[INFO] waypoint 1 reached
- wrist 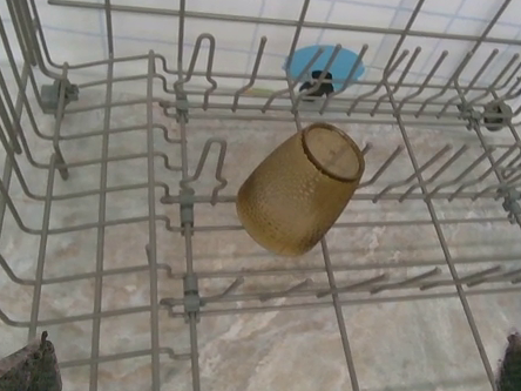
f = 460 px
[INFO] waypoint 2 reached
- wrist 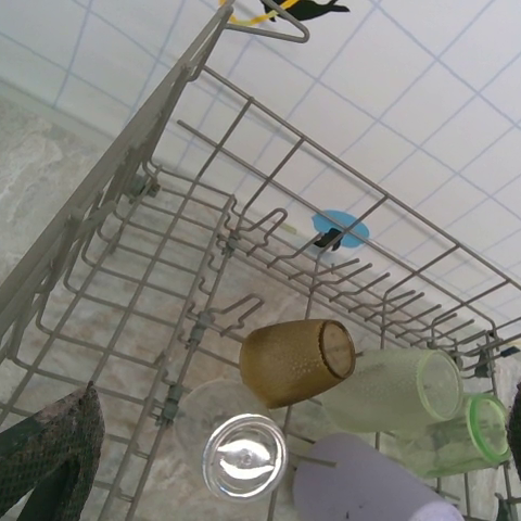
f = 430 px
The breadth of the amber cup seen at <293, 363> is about 65 mm.
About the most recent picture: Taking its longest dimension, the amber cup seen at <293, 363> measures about 99 mm.
